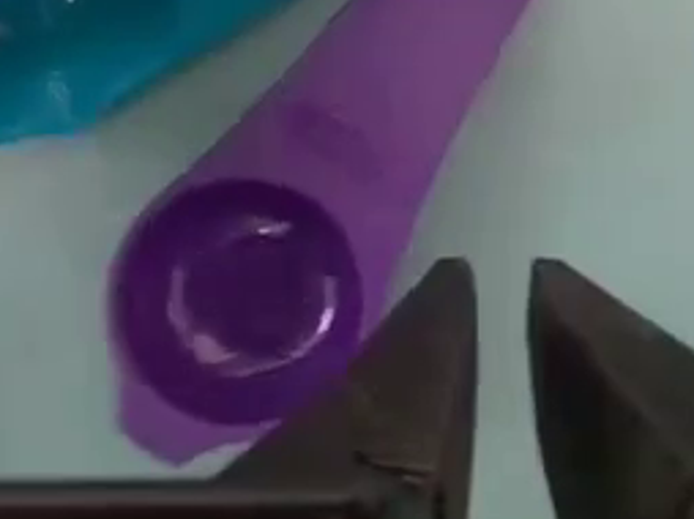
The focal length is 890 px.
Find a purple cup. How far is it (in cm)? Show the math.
Position in the image: (304, 214)
Endpoints: (254, 110), (403, 250)
Size in pixels = √((403 - 254)² + (250 - 110)²) = 204 px
Actual size ≈ 4.5 cm
Depth = focal length × actual size / size in pixels = 890 × 4.5 / 204 = 19.6 cm
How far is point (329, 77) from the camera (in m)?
0.20
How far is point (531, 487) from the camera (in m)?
0.19
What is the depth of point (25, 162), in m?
0.20
